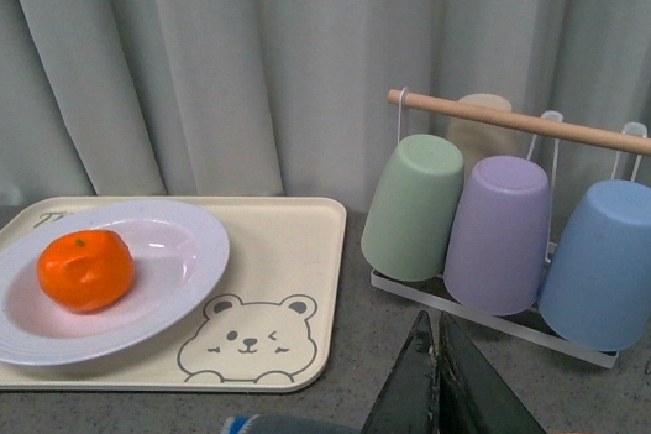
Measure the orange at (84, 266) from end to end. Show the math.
Real span ≈ 7.3 cm
Endpoints: (73, 232), (98, 309)
Span in the image = √((98 − 73)² + (309 − 232)²) = 81 px
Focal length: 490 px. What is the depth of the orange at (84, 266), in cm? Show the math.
Depth = focal length × real span ÷ span in the image = 490 × 7.3 ÷ 81 = 44.2 cm
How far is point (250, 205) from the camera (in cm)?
60.2
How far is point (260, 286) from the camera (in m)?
0.485
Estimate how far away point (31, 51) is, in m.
0.496
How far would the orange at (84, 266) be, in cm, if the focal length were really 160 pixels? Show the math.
Depth = focal length × real span ÷ span in the image = 160 × 7.3 ÷ 81 = 14.4 cm
